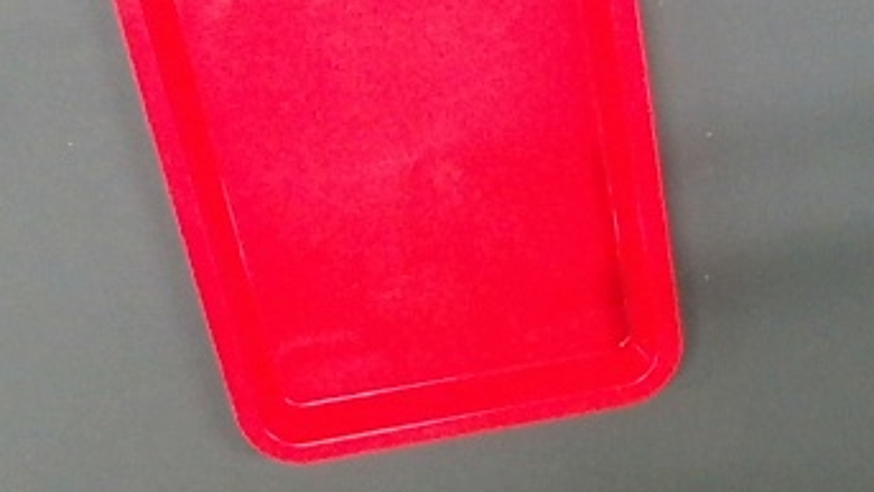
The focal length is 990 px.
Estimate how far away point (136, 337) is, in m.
0.60
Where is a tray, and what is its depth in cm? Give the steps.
Location: (383, 34)
Edges: (169, 193), (647, 90)
Span in the image = √((647 − 169)² + (193 − 90)²) = 489 px
Physical span ≈ 26.7 cm
Distance from the camera = focal length × physical span ÷ span in the image = 990 × 26.7 ÷ 489 = 54.1 cm
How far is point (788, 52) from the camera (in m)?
0.54
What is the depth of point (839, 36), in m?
0.54
